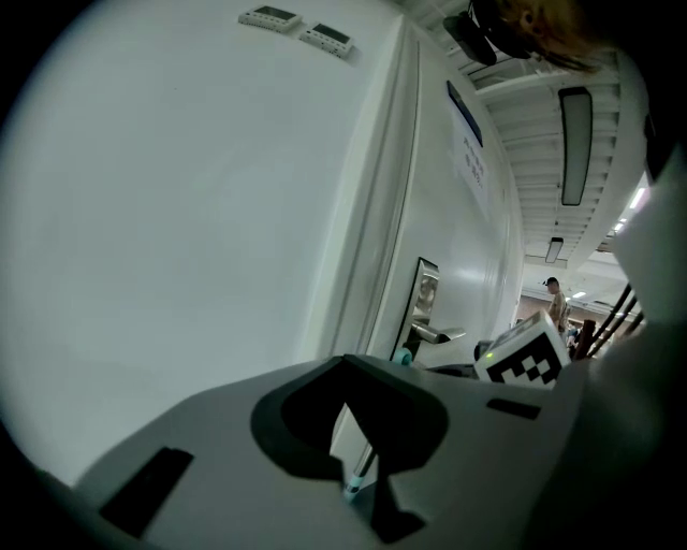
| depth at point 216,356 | 0.134 metres. |
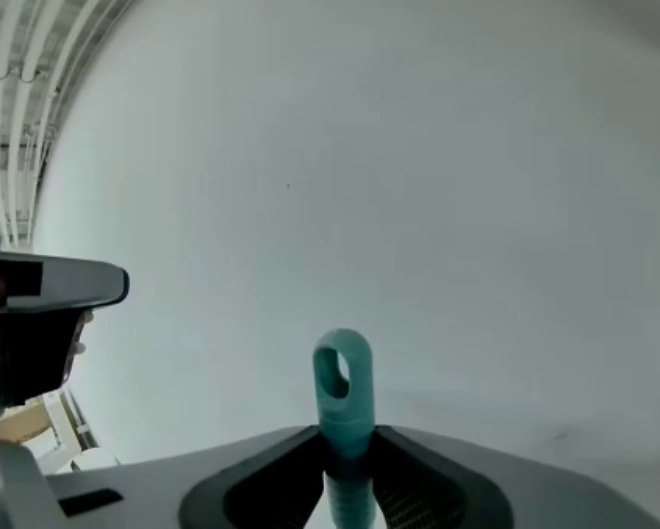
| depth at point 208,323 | 0.277 metres. |
